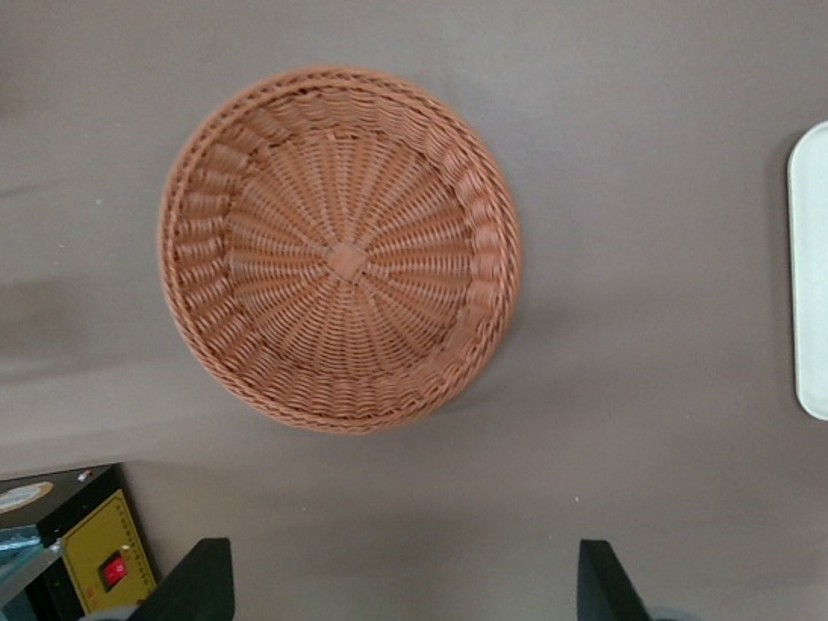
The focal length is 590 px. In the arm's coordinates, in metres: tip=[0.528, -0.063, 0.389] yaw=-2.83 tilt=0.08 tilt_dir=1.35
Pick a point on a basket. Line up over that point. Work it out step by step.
Basket: pixel (339, 247)
Going straight down, the gripper lands at: (454, 322)
Offset right in the picture ≈ -0.101 m
Offset up in the picture ≈ 0.065 m
Picture right, in the arm's axes = (cos(yaw), sin(yaw)) = (cos(-2.83), sin(-2.83)) = (-0.952, -0.307)
Picture up, in the arm's axes = (-sin(yaw), cos(yaw)) = (0.307, -0.952)
Move = offset right * picture right + offset up * picture up = -0.101 * (-0.952, -0.307) + 0.065 * (0.307, -0.952) = (0.116, -0.031) m
Target = tip + move = (0.528, -0.063) + (0.116, -0.031) = (0.644, -0.094) m
Distance to move = sqrt(0.116^2 + (-0.031)^2) = 0.120 m
Lined up already (within 0.02 m)? 0.120 >= 0.02, so no
